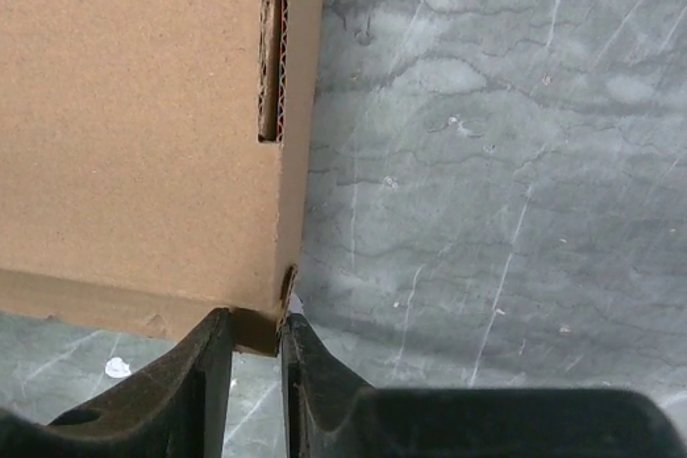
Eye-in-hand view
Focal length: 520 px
- how much to nudge the hand left or right for the cardboard @ (x=76, y=124)
(1) 4.9 centimeters to the right (2) 4.9 centimeters to the left
- (2)
- Could you estimate how far the cardboard @ (x=76, y=124) is from the camera?
(1) 13.5 centimeters (2) 5.0 centimeters (3) 8.2 centimeters
- (1)
